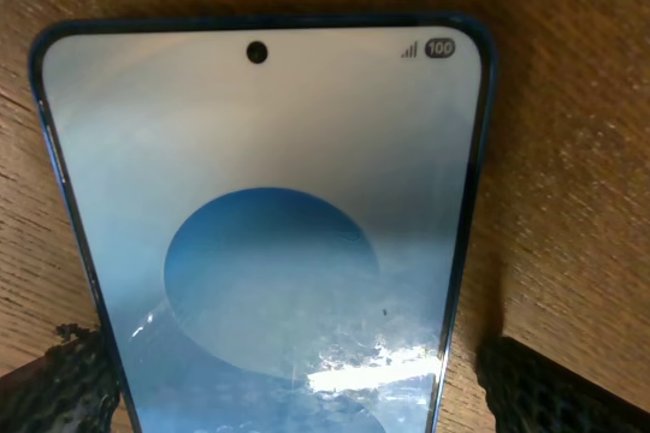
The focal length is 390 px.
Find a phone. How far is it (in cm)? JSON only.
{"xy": [265, 140], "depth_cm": 6.8}
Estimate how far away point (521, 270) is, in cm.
9.0
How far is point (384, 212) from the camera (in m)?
0.074
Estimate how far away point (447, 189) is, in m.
0.072
